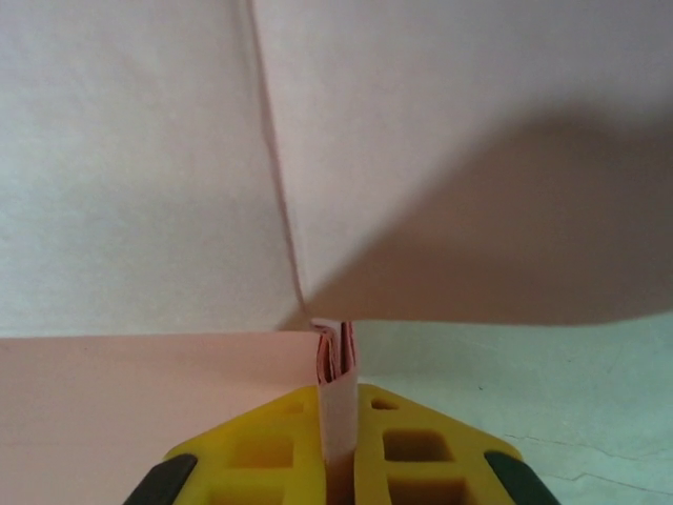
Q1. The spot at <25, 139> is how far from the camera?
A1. ~0.09 metres

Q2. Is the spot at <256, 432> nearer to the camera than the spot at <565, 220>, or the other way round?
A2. the spot at <256, 432>

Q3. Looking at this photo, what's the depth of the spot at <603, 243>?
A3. ~0.09 metres

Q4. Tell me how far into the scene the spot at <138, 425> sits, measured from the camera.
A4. ~0.11 metres

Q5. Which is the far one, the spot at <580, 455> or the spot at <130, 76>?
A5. the spot at <580, 455>

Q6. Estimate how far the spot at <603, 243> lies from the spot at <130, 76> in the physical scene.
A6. ~0.11 metres

